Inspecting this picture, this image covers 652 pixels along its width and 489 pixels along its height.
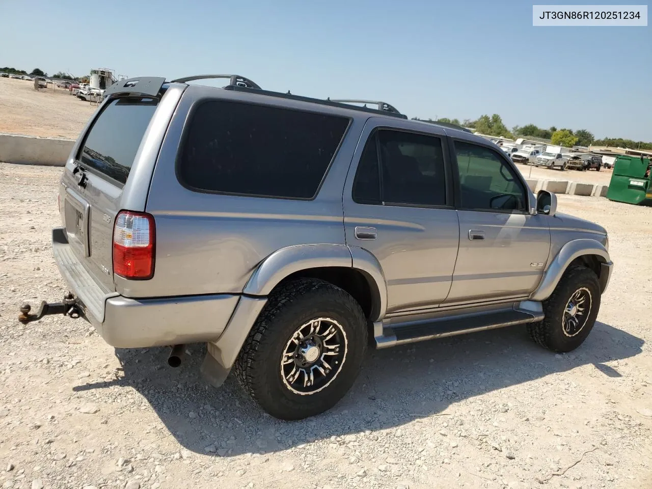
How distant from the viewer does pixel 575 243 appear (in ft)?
15.2

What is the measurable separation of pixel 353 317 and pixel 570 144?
82.3 meters

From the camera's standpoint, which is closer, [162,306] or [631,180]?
[162,306]

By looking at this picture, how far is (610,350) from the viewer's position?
5.08 metres

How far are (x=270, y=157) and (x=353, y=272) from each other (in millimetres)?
972

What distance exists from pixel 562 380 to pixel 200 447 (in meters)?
3.08

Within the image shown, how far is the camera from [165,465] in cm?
265

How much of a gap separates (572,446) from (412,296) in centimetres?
142

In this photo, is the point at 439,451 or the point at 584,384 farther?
the point at 584,384

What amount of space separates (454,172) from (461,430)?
6.14ft

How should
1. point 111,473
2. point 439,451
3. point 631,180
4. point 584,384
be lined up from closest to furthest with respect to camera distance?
1. point 111,473
2. point 439,451
3. point 584,384
4. point 631,180

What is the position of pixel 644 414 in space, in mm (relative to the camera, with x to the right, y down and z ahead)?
(2440, 1305, 3828)

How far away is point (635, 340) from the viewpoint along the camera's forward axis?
214 inches

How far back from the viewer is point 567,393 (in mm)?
4027

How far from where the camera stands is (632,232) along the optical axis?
1271cm

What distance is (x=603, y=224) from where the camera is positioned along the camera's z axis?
13.6 meters

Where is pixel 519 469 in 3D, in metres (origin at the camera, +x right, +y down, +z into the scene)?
(1.16, 1.35, 3.00)

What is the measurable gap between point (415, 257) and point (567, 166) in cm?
4173

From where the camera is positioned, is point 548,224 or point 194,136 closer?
point 194,136

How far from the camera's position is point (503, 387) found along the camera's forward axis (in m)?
4.00

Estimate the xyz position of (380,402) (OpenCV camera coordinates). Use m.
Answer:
(0.39, 1.13, 3.56)

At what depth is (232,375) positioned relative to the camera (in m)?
3.64

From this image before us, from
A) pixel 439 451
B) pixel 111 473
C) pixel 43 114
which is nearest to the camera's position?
pixel 111 473
